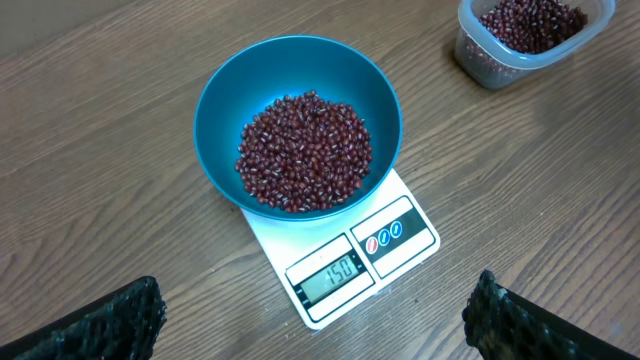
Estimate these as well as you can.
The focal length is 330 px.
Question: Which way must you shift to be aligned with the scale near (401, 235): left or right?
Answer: right

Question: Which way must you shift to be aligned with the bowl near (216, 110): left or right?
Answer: left

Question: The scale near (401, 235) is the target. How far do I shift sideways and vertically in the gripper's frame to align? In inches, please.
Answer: right 3.1, down 4.6

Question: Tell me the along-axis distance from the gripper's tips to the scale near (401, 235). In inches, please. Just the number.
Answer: 7.6

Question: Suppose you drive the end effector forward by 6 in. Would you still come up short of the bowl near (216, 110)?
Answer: yes

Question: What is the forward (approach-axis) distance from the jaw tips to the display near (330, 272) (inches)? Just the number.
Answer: 6.5

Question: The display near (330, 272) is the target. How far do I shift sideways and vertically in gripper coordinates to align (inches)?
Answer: right 0.4, down 5.5

